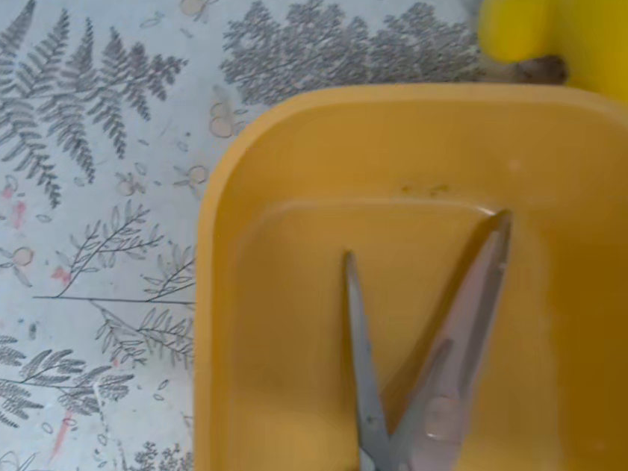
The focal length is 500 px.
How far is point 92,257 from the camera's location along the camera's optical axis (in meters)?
0.210

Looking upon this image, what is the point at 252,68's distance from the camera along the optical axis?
24.9 cm

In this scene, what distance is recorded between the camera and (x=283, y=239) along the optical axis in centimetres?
22.7

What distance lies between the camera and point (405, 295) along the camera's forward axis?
9.26 inches

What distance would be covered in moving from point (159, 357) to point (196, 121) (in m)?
0.104

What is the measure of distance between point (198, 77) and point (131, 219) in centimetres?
7.1

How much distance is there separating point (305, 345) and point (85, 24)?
175 millimetres

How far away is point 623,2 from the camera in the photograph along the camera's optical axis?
0.715ft

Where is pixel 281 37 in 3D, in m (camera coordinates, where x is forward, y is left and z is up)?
(0.257, 0.019, 0.086)

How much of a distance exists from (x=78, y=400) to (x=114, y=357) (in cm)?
2.3

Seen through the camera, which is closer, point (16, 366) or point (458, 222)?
point (16, 366)

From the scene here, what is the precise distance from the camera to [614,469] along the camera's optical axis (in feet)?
0.703

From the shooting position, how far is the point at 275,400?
0.211 m

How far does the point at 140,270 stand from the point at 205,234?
71 mm

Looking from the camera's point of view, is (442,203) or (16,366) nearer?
(16,366)

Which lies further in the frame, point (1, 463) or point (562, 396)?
point (562, 396)

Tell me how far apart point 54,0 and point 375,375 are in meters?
0.221

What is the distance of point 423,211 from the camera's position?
24.5 centimetres

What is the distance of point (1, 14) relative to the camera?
22.6 centimetres

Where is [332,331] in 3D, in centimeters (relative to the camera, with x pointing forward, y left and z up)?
(22.4, -0.6, -3.9)

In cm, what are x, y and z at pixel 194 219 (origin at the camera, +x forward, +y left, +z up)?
(22.5, 5.4, 0.7)
